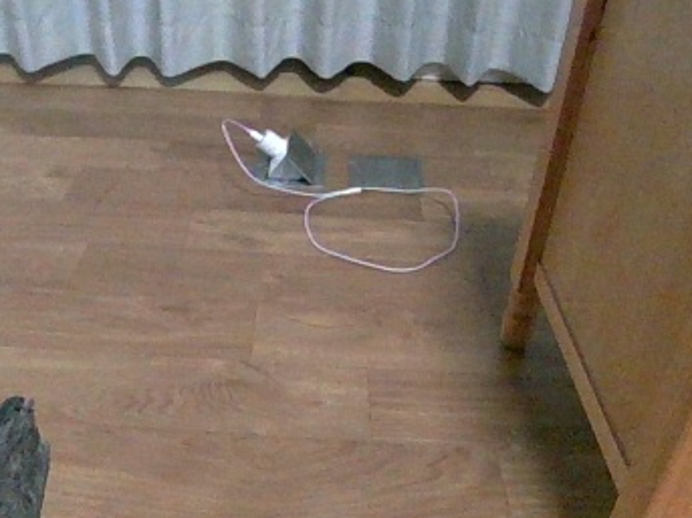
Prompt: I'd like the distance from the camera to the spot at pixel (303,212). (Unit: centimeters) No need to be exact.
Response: 126cm

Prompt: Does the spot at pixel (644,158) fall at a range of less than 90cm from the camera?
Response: Yes

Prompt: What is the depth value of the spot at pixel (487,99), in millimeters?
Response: 1723mm

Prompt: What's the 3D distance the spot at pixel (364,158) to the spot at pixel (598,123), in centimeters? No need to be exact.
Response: 73cm

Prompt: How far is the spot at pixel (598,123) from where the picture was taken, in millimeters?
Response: 738mm

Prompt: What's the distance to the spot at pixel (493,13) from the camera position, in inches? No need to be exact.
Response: 64in

